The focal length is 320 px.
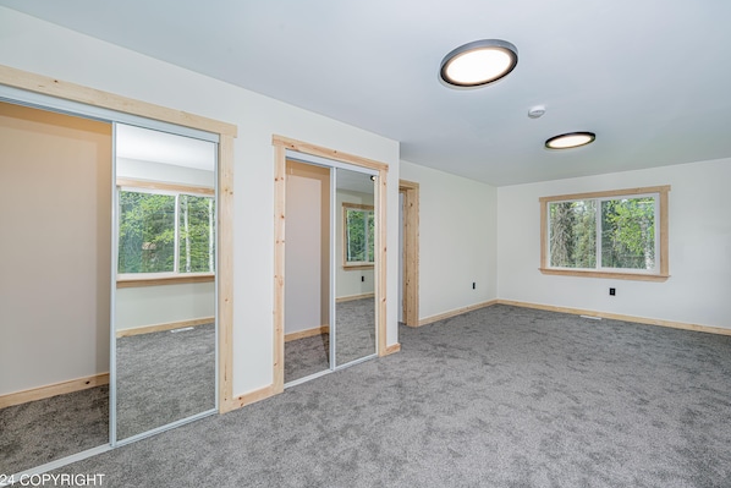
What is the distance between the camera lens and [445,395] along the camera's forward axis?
8.98 feet

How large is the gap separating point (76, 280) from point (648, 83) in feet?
16.0

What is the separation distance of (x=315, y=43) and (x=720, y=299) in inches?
245

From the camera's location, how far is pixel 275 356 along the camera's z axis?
2714 mm

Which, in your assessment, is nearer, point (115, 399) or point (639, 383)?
point (115, 399)

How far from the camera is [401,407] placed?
8.30 ft

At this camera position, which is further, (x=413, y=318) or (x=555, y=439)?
(x=413, y=318)

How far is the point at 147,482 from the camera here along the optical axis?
1.72 metres

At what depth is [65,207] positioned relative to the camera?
2.73m

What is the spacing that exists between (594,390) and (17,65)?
15.0 ft

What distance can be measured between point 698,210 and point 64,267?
25.2 ft

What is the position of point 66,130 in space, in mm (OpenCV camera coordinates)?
(-2538, -966, 2717)

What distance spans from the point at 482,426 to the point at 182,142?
2.96 m

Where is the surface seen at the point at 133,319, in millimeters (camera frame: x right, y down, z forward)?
(-1635, 534, 2270)

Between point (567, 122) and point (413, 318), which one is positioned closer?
point (567, 122)

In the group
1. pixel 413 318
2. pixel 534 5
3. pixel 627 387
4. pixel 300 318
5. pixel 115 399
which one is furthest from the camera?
pixel 413 318

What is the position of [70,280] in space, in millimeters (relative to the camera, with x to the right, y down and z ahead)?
(-2544, 315, 2764)

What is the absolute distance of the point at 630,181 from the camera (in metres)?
5.31

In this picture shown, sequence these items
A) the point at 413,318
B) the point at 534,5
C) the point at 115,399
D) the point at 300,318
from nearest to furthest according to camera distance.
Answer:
the point at 534,5, the point at 115,399, the point at 300,318, the point at 413,318

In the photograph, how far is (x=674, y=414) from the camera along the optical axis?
247 centimetres

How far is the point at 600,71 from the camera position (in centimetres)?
226

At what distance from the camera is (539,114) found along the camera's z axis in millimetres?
2968

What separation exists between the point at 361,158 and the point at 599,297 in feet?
16.2
